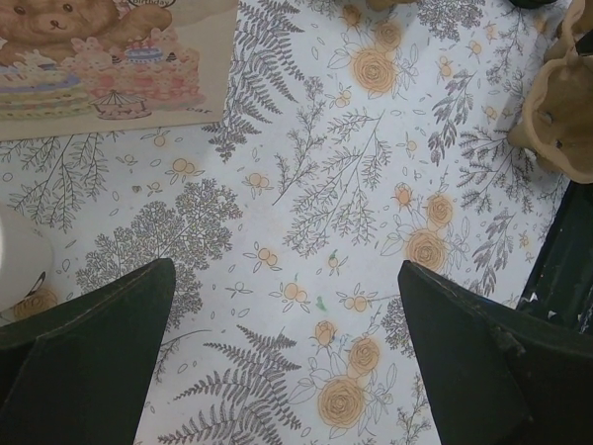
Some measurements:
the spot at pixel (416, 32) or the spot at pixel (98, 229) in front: the spot at pixel (98, 229)
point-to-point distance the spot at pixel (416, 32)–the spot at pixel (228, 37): 24.4 cm
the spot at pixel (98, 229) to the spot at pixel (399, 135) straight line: 26.5 cm
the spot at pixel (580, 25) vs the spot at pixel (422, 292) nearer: the spot at pixel (422, 292)
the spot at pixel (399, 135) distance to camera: 35.5 cm
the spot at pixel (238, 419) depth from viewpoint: 29.0 cm
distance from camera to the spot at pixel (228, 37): 20.3 cm
